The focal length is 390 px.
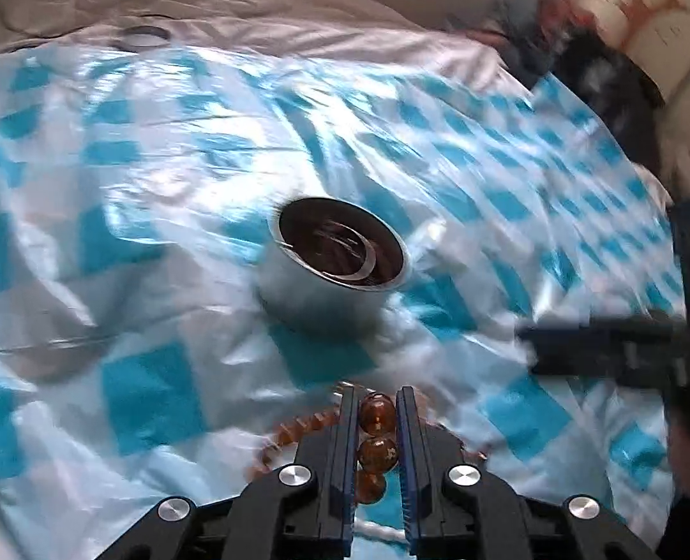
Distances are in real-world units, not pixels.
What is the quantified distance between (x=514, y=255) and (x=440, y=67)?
1.939 feet

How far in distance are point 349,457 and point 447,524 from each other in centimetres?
3.1

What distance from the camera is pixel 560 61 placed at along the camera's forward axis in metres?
0.830

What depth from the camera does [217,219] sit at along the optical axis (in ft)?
0.947

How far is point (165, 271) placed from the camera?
0.227m

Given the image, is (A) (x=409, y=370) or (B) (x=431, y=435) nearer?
(B) (x=431, y=435)

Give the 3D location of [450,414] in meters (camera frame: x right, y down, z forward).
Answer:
(0.070, 0.089, 0.245)

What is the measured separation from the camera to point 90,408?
17.1cm

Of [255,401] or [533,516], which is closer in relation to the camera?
[533,516]

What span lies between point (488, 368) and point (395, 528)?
14.9 cm

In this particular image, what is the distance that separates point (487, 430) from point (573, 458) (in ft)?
0.233

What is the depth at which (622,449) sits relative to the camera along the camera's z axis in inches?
10.06

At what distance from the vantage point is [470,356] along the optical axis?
289 mm

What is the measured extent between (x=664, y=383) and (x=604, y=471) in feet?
0.486

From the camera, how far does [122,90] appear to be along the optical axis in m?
0.372

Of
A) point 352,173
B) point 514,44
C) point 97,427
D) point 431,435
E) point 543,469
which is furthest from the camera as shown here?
point 514,44

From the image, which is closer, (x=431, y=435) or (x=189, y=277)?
(x=431, y=435)

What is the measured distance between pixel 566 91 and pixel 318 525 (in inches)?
40.33

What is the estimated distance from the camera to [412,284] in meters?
0.314

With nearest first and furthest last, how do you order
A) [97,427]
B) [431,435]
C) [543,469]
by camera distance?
[431,435] → [97,427] → [543,469]

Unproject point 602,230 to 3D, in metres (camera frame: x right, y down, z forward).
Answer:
(0.439, -0.091, 0.570)

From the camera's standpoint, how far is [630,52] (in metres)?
1.129

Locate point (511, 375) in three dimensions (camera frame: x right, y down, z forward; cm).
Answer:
(12.7, 7.2, 27.6)
